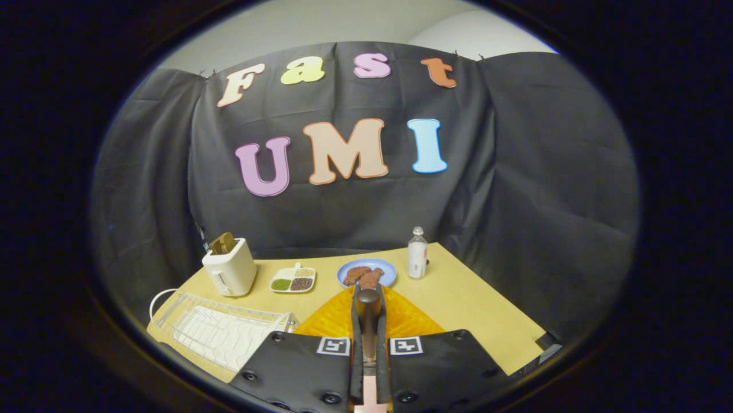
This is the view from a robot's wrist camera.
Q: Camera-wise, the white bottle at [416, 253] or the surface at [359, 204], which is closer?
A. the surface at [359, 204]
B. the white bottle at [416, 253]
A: B. the white bottle at [416, 253]
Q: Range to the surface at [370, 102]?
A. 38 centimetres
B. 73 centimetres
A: B. 73 centimetres
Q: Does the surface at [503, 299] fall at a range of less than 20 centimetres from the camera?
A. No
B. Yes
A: A. No
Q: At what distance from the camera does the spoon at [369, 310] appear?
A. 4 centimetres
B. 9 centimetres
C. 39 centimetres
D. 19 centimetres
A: B. 9 centimetres
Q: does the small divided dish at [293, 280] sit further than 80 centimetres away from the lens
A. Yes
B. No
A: B. No
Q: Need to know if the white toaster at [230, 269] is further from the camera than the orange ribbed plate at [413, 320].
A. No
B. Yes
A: B. Yes
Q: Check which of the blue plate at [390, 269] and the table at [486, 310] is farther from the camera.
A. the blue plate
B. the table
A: A. the blue plate
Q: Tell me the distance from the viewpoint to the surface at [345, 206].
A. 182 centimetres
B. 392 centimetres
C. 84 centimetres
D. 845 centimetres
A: C. 84 centimetres
